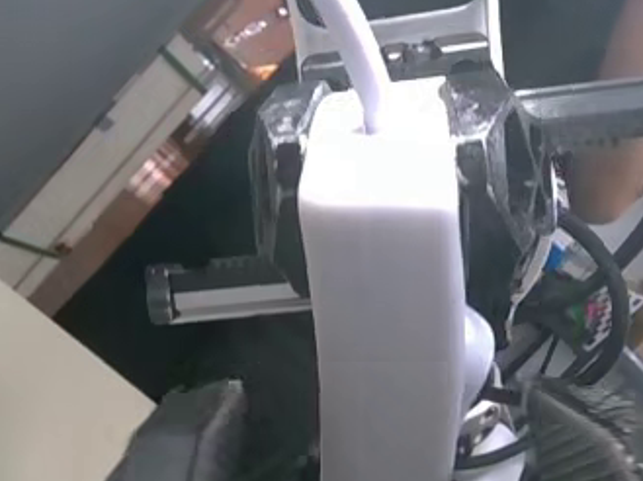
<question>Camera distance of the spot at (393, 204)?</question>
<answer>7.9 cm</answer>
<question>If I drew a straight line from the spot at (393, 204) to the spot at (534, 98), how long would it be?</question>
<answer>8.6 cm</answer>
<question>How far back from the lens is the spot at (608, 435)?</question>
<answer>7.9 cm</answer>
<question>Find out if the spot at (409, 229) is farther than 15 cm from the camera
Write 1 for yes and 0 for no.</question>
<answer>0</answer>
